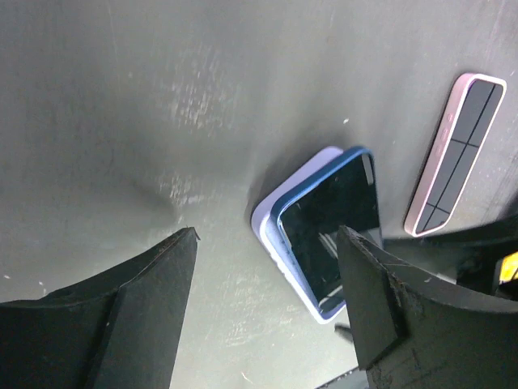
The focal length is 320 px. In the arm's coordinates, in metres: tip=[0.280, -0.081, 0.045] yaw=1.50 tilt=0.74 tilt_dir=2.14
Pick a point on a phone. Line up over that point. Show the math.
Phone: at (329, 194)
Spot straight below the gripper: (230, 209)
Error right in the image ~ 0.054 m
Error up in the image ~ 0.001 m
Image right, in the arm's axes = (cos(yaw), sin(yaw)) = (cos(1.50), sin(1.50)) = (0.071, 0.997)
Image up, in the arm's axes = (-sin(yaw), cos(yaw)) = (-0.997, 0.071)
Move = error right * image right + error up * image up = 0.054 * (0.071, 0.997) + 0.001 * (-0.997, 0.071) = (0.003, 0.054) m
New position = tip + move = (0.280, -0.081) + (0.003, 0.054) = (0.283, -0.027) m
Distance to move = sqrt(0.003**2 + 0.054**2) = 0.054 m
Lined up before the move (within 0.02 m)? 0.054 >= 0.02, so no
